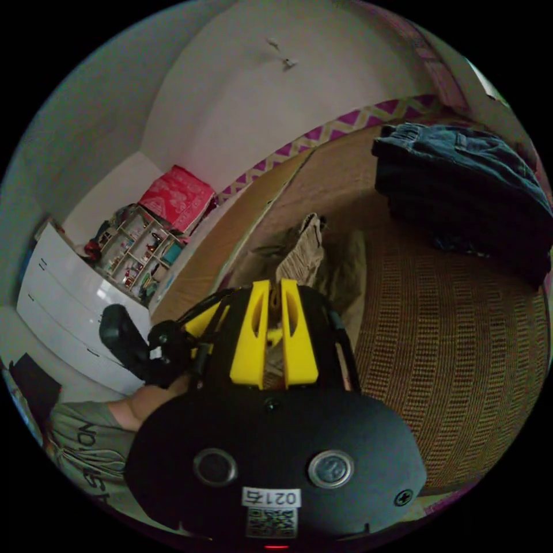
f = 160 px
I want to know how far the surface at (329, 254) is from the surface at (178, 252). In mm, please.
2947
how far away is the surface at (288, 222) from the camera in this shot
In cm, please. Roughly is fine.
56
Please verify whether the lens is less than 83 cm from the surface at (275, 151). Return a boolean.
false
